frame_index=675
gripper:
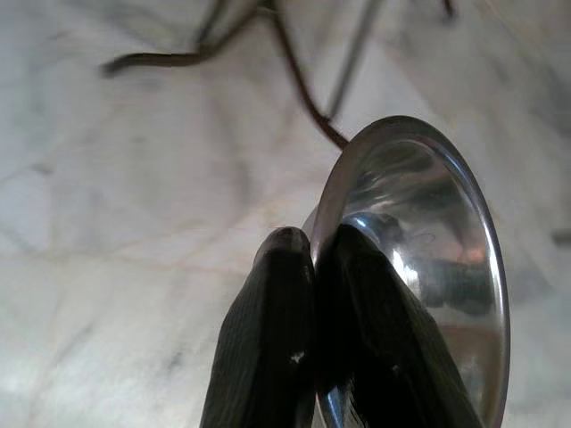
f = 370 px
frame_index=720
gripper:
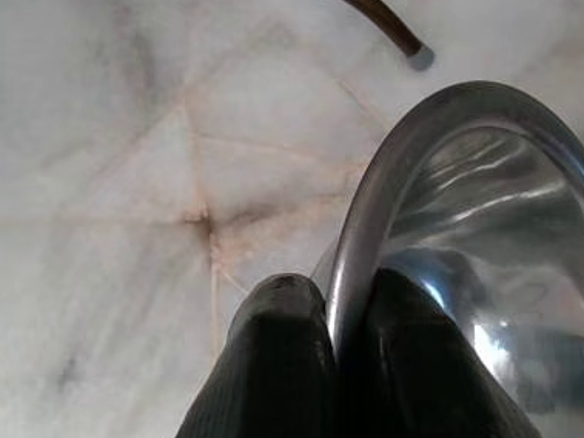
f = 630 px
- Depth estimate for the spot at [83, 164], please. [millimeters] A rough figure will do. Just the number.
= 702
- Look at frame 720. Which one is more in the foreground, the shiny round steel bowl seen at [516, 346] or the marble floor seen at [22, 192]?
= shiny round steel bowl
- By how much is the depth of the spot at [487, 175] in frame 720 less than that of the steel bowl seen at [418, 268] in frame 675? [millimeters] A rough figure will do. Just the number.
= 25
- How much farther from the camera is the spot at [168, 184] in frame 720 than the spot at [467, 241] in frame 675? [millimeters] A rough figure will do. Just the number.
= 526
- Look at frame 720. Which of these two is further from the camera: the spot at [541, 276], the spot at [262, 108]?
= spot at [262, 108]
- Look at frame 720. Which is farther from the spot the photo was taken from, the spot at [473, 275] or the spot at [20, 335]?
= spot at [20, 335]
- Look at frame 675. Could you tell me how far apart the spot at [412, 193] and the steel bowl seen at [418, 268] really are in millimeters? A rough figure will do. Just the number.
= 38
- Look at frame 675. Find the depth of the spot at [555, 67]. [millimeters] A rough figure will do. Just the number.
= 910
